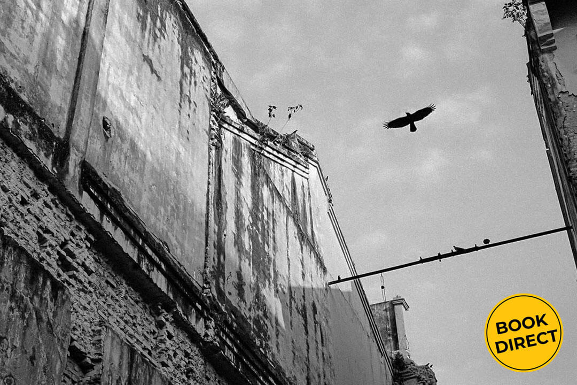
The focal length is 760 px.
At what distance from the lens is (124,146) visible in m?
7.34

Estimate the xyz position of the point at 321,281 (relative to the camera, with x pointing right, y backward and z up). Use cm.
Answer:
(55, -1275, -148)

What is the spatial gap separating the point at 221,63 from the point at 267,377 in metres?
4.40

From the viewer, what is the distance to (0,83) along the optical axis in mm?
5641

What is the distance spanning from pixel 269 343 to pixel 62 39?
4732 millimetres

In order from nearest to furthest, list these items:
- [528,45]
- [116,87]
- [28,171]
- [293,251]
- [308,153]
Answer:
[28,171]
[116,87]
[528,45]
[293,251]
[308,153]

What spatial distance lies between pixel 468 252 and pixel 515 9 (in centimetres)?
323

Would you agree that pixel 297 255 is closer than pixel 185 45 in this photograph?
No

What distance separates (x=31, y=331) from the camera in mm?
4961

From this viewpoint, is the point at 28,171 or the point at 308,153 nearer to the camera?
the point at 28,171

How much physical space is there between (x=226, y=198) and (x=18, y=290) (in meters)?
4.82

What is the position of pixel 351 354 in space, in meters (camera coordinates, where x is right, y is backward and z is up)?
(1.12, -13.46, -2.86)

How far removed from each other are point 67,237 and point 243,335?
3.24 metres

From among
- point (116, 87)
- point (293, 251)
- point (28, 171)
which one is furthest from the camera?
point (293, 251)

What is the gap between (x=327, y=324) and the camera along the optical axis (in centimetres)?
1241

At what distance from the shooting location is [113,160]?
707cm

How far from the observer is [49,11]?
21.7 ft

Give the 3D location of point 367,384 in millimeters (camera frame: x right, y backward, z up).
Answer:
(1477, -14219, -3576)

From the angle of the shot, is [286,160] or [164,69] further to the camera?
[286,160]

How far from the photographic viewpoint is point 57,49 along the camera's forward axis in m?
6.60

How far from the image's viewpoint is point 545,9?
8.83m

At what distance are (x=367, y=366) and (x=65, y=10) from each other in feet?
32.3

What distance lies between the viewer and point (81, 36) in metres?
7.07
